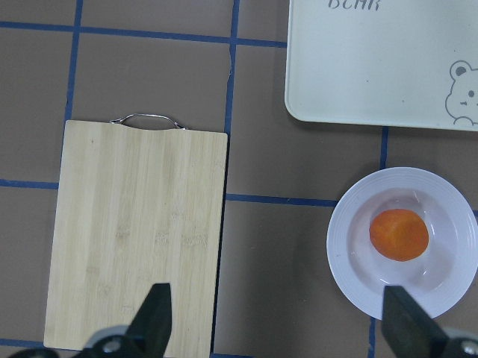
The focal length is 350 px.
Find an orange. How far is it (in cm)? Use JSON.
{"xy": [399, 233], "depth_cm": 45.6}
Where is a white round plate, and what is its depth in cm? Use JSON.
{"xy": [437, 277], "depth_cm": 50.9}
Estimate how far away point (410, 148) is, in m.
0.53
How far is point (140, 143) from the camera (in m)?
0.52
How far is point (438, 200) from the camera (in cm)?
50.2
